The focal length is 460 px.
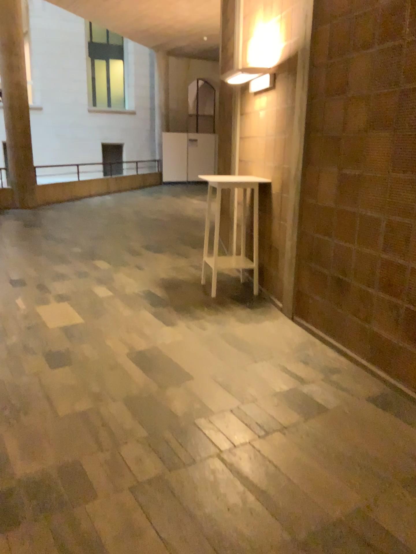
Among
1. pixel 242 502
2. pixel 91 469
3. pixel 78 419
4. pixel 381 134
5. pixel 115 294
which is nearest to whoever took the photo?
pixel 242 502

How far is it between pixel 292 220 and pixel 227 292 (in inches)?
46.3

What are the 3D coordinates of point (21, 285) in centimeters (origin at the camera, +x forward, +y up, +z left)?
(489, -11, 197)

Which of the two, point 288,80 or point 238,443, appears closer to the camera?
point 238,443

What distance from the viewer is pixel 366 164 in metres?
3.03

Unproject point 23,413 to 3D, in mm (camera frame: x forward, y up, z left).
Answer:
(2615, -778, 1042)

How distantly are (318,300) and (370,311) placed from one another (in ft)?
2.05

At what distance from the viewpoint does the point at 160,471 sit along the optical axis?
218cm

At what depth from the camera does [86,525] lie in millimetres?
1856

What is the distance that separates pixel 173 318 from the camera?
4.10 metres

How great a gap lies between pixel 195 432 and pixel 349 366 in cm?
134

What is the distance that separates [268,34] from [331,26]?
848 millimetres

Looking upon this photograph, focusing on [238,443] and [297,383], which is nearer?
[238,443]

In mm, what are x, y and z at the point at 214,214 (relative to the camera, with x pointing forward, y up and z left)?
(4645, 612, -56)

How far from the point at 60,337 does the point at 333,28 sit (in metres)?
3.05

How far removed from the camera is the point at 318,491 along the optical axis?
81.8 inches

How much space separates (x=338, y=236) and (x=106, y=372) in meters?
1.90

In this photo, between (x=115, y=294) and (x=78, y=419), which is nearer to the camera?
(x=78, y=419)

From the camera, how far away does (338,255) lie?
11.2 feet

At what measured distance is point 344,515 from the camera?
1.95m

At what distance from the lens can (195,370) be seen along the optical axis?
3.17 meters

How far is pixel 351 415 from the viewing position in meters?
2.67

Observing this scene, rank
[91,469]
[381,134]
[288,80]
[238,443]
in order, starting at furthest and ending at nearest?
1. [288,80]
2. [381,134]
3. [238,443]
4. [91,469]
